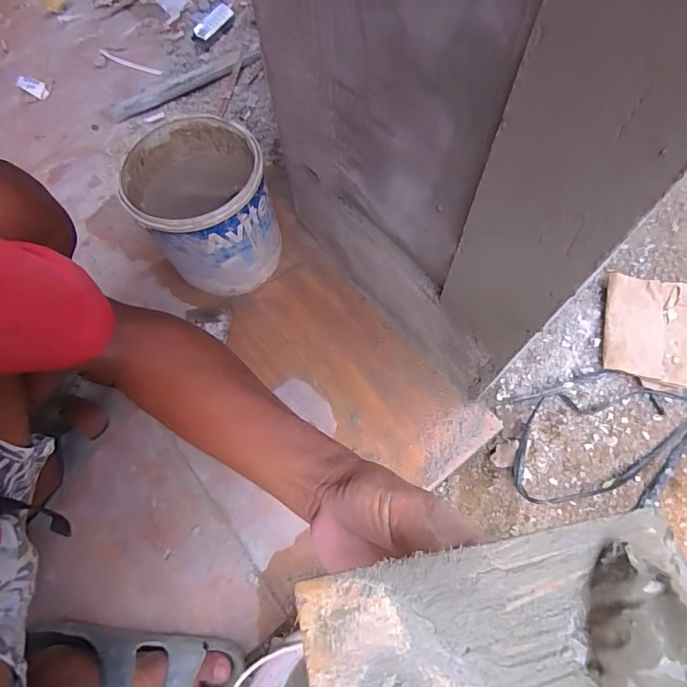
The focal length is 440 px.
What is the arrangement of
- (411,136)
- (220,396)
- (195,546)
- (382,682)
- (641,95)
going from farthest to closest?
(195,546) > (411,136) > (220,396) > (641,95) > (382,682)

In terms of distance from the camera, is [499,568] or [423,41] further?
[423,41]

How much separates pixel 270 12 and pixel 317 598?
19.38 inches

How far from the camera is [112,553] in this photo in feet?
1.831

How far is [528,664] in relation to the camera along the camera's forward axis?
0.169 meters

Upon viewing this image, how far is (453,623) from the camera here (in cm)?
17.4

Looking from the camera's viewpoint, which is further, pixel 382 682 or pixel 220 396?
pixel 220 396

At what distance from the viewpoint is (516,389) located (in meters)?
0.644

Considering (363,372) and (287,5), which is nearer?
(287,5)

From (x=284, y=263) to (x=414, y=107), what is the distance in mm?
369

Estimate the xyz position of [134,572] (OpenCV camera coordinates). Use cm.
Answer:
(-26.4, 28.9, 55.2)

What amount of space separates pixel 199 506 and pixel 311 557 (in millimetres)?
161

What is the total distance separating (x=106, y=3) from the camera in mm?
933

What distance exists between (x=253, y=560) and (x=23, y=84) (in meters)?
0.959

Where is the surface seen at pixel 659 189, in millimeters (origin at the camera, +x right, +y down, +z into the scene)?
(173, -85, 240)

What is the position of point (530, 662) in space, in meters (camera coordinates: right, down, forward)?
(0.072, 0.124, 0.170)

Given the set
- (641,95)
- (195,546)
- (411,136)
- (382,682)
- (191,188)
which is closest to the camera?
(382,682)

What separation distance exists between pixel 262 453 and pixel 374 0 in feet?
1.145

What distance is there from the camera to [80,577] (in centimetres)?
54.8

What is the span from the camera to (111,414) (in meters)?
0.602

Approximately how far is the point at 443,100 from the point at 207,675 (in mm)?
629

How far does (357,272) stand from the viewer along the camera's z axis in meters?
0.672

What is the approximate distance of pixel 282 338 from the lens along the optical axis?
0.662 meters
